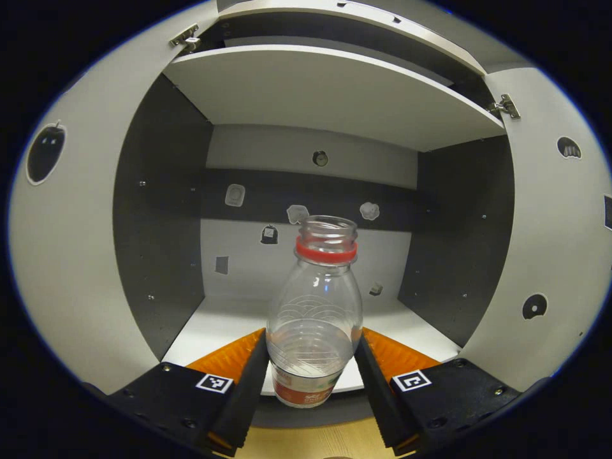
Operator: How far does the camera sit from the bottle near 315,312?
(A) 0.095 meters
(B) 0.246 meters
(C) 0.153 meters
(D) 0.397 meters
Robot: A
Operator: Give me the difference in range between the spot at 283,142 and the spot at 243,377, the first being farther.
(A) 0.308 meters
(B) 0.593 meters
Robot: A
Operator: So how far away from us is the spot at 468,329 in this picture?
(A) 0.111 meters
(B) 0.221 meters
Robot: B
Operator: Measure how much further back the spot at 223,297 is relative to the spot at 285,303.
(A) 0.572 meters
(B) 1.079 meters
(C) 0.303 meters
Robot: C
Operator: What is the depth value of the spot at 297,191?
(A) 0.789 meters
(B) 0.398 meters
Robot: B
